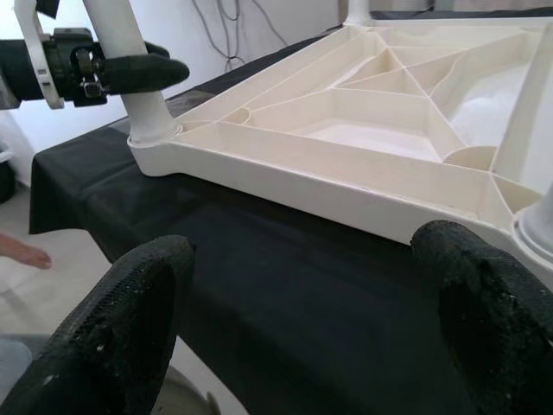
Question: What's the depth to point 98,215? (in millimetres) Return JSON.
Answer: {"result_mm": 317}

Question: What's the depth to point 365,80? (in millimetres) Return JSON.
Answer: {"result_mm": 324}

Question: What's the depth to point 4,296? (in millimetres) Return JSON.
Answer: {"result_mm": 1062}

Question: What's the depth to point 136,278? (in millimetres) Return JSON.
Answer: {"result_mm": 72}

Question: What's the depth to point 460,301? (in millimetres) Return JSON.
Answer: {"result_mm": 75}

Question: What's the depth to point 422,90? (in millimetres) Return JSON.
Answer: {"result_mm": 289}

